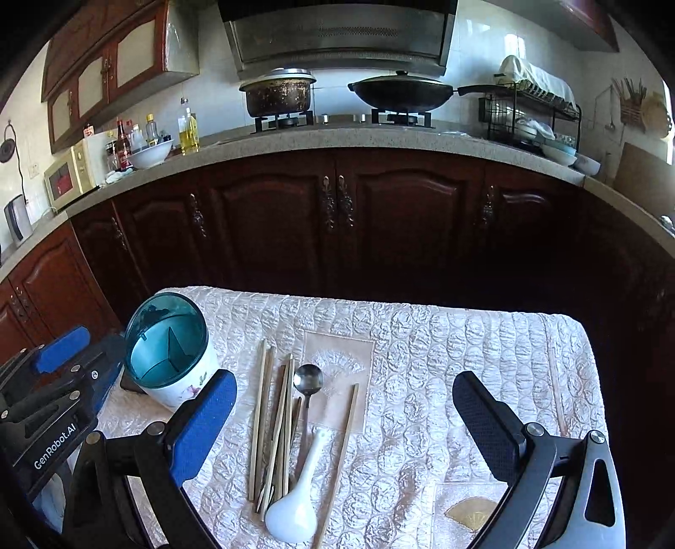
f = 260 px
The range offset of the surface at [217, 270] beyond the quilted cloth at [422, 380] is 46.3 centimeters.
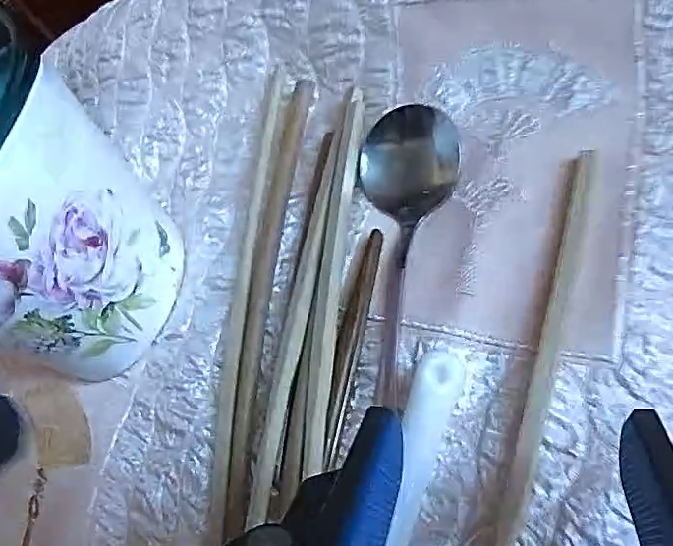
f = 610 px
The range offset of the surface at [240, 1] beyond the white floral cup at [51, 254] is 7.1 centimeters.
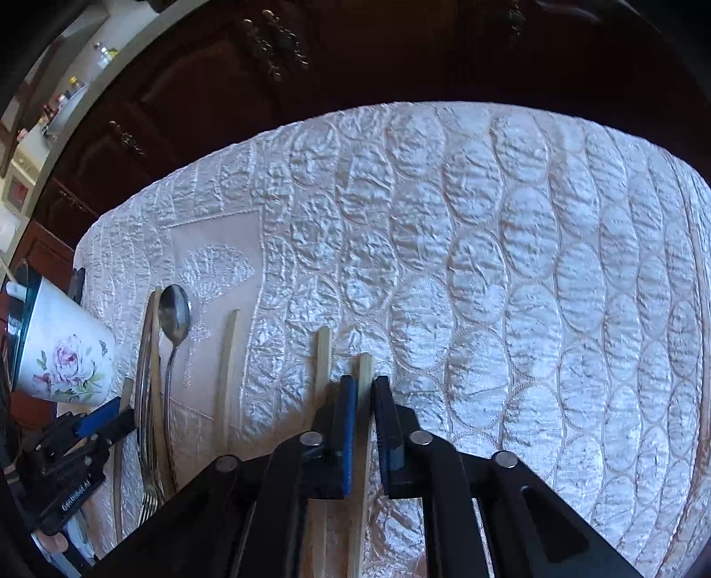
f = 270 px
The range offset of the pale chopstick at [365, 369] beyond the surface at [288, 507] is 7.5 centimeters.
